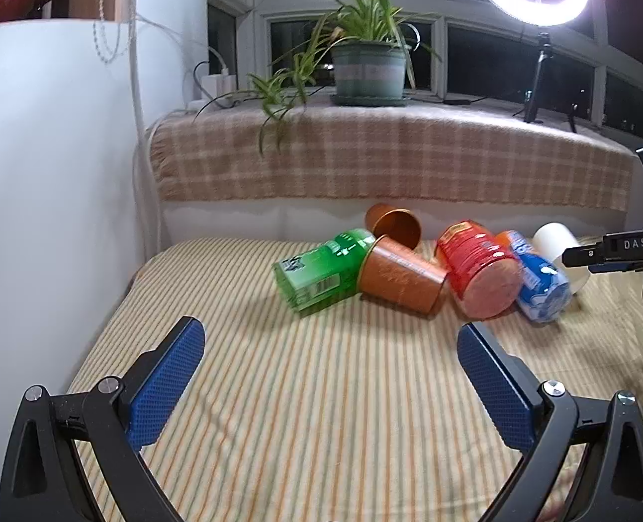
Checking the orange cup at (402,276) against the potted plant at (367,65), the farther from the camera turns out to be the potted plant.
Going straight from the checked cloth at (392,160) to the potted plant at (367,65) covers 0.174m.
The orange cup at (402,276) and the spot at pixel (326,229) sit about 0.208m from each other.
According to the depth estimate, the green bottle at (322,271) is 0.317m from the camera.
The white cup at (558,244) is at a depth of 0.309m.
